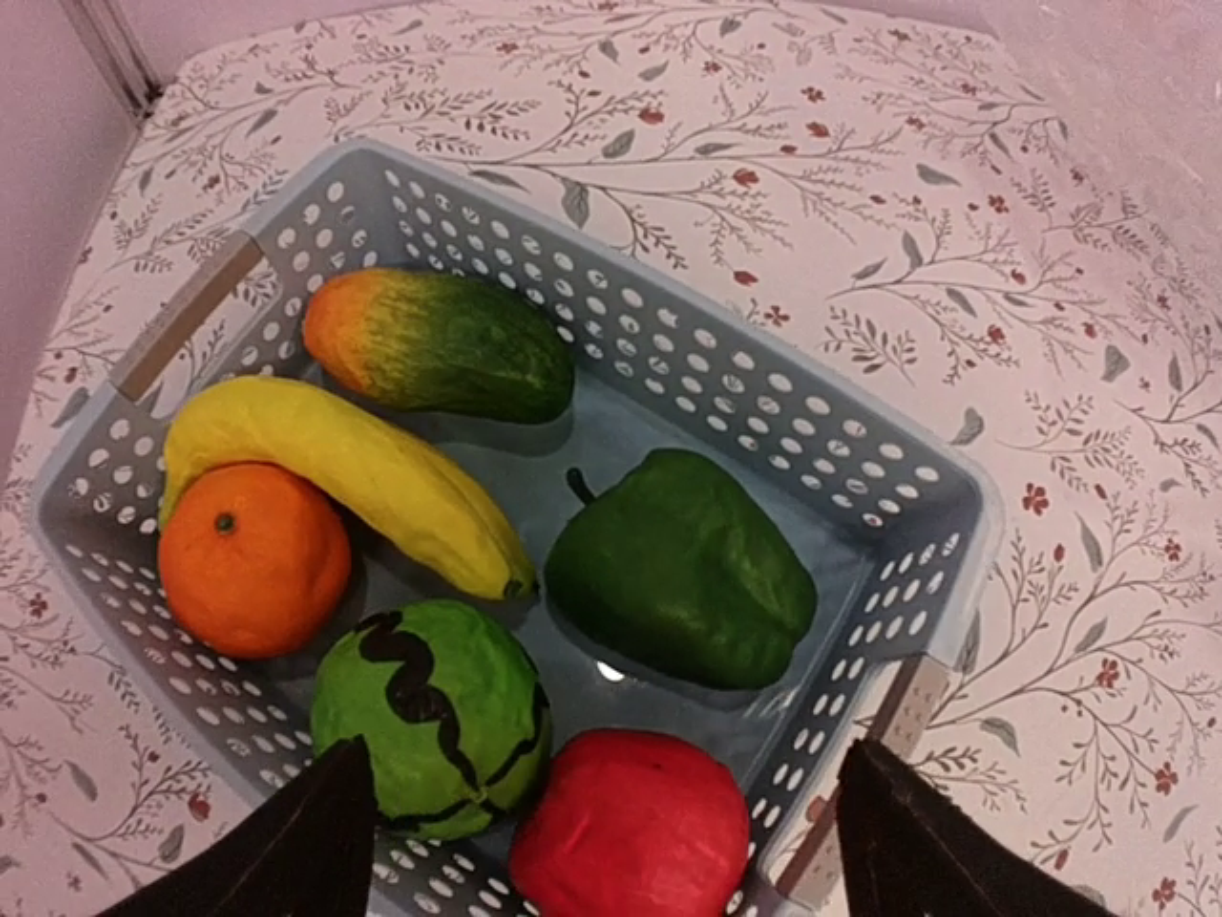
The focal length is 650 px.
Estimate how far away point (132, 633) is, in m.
0.17
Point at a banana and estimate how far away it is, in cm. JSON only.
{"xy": [346, 469], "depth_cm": 20.3}
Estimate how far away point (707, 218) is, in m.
0.33
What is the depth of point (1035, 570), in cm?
25.7
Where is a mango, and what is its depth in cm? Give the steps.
Location: (436, 344)
Edge pixels: (431, 410), (447, 273)
Size in the image = √((447 - 431)² + (410 - 273)²) = 138 px
Actual size ≈ 5.5 cm
Distance = focal length × actual size / size in the image = 650 × 5.5 / 138 = 25.9 cm
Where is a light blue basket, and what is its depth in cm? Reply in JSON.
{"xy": [764, 383], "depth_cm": 21.8}
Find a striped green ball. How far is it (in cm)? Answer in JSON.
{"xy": [430, 713], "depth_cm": 16.4}
